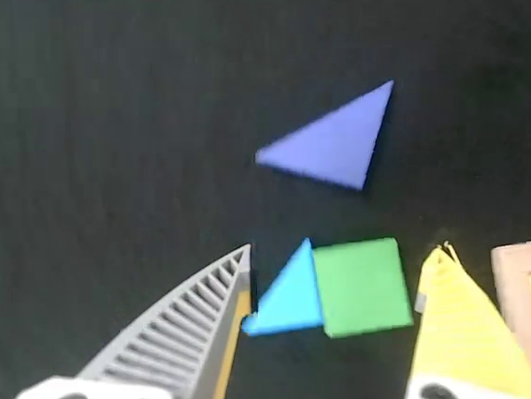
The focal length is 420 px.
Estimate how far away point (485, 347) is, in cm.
8.9
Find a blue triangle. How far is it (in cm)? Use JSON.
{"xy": [290, 305], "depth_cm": 17.2}
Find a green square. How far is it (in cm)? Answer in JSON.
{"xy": [363, 291], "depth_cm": 16.9}
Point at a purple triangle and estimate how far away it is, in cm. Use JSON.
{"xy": [331, 150], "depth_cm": 17.4}
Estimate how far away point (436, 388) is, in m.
0.074
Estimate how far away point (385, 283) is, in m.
0.168
